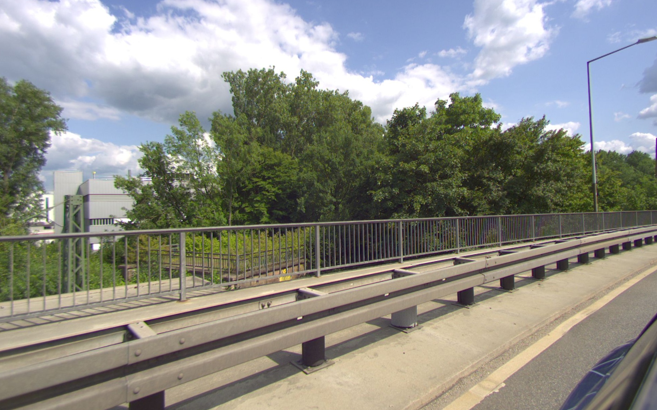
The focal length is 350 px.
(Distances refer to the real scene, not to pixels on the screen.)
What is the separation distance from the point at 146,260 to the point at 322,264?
11498 mm

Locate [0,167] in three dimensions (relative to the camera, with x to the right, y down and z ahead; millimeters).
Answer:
(-65685, -7113, 67941)

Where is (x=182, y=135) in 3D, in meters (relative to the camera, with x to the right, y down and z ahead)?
(-12.95, -5.92, 30.34)

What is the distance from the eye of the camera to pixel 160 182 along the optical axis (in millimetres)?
32121

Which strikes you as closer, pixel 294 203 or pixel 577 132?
pixel 577 132

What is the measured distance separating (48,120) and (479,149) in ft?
280

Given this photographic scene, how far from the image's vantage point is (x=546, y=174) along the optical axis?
782 inches

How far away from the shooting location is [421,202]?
18596 mm

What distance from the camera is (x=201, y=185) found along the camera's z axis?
103 feet

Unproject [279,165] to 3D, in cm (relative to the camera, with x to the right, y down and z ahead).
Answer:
(-549, -422, 3859)

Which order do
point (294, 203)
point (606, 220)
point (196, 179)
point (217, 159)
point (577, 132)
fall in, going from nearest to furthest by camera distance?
point (606, 220), point (577, 132), point (196, 179), point (217, 159), point (294, 203)

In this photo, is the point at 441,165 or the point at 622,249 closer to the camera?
the point at 622,249

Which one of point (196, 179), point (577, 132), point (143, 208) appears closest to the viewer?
point (577, 132)

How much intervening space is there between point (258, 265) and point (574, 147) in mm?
19670

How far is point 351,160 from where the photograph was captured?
35712 mm

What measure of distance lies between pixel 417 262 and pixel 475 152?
7.22 meters

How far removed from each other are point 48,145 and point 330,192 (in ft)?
245

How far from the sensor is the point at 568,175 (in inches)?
711

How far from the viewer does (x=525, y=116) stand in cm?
2212

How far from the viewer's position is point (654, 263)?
8.43m

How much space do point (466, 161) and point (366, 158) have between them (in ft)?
56.4

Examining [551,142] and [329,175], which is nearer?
[551,142]

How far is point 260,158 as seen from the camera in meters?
37.4
